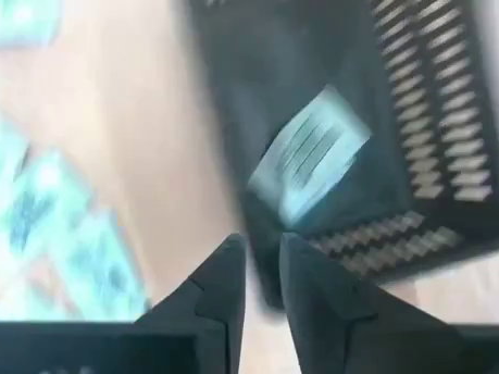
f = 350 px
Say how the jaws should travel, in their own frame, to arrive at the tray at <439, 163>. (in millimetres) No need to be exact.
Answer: right: 96mm, then up: 12mm, then forward: 69mm
